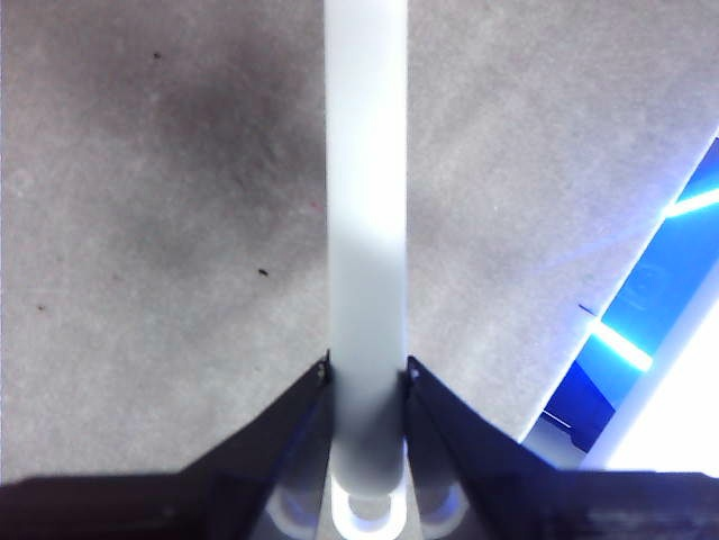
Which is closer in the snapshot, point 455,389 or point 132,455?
point 455,389

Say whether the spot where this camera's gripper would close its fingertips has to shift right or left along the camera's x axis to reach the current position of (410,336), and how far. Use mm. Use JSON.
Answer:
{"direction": "right", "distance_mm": 21}

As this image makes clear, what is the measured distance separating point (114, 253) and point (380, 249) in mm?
208

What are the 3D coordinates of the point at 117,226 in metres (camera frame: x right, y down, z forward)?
(-0.131, -0.023, 0.267)

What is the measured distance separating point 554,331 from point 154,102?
0.228 metres

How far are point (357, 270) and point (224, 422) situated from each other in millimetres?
187

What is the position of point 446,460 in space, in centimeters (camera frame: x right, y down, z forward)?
(1.3, 3.2, 8.6)

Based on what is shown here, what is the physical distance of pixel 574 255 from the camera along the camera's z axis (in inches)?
9.46

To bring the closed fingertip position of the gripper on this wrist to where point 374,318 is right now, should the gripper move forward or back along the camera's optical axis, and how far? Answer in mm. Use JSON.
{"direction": "back", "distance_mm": 20}

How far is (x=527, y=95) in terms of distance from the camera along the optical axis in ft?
0.784

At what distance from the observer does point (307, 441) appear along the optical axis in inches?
3.83

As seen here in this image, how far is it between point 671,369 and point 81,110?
1.048 feet

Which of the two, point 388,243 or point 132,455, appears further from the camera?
point 132,455

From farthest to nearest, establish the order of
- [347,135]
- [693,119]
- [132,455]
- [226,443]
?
1. [132,455]
2. [693,119]
3. [347,135]
4. [226,443]

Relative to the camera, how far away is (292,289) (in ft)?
0.843

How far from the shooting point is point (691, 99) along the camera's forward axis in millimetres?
231

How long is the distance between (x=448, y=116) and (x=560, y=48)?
0.058 meters

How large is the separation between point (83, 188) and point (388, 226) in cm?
22.3

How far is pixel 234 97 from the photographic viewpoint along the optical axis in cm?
25.5

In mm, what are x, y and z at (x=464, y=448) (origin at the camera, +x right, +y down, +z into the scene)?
(16, 30, 85)

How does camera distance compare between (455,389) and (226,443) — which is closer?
(226,443)

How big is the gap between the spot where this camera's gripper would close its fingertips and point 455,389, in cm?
13.0

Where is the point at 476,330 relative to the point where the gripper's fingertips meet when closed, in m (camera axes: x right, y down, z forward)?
(0.053, 0.002, 0.115)

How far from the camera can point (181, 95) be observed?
0.258 m

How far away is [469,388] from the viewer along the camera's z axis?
25.0 centimetres

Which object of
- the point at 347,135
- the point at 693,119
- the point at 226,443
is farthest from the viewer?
the point at 693,119

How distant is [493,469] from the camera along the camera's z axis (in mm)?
77
